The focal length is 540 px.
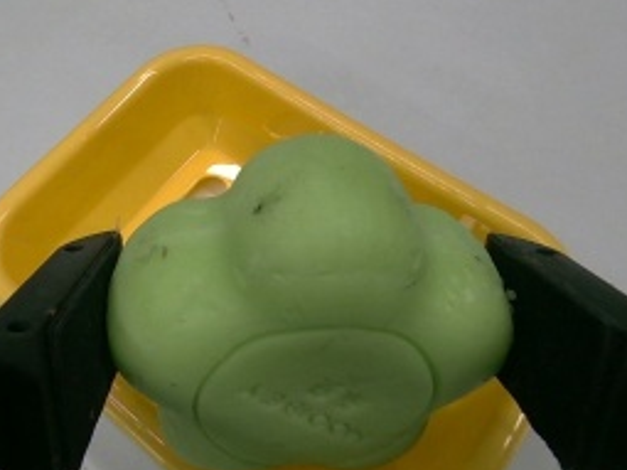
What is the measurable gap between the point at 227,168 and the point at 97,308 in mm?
94

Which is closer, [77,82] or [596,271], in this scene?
[596,271]

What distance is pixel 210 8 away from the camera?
0.208 metres

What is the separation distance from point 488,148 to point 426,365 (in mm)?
123

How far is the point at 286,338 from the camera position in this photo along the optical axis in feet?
0.228

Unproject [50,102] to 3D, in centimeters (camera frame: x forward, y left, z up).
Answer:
(18.6, 9.6, 4.8)

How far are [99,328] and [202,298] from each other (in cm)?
1.9

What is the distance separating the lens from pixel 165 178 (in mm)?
160

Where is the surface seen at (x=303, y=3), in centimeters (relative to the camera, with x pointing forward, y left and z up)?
(20.9, 0.4, 8.9)

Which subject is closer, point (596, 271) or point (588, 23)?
point (596, 271)

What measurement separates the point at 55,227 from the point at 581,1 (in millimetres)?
202

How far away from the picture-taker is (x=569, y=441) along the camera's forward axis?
7.6 centimetres

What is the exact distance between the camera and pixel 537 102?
0.190m

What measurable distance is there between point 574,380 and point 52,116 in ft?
0.585

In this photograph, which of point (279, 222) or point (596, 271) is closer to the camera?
point (279, 222)

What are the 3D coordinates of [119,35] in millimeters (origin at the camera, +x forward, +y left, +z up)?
(200, 75, 77)

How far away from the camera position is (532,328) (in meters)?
0.084

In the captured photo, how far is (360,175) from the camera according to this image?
0.237ft

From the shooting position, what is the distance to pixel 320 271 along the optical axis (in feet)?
0.216

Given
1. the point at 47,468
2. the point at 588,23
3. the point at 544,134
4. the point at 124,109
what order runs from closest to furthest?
1. the point at 47,468
2. the point at 124,109
3. the point at 544,134
4. the point at 588,23

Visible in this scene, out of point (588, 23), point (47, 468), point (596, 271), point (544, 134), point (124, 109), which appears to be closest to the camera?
point (47, 468)

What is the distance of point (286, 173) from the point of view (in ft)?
0.234

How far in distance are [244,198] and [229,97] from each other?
3.59 inches
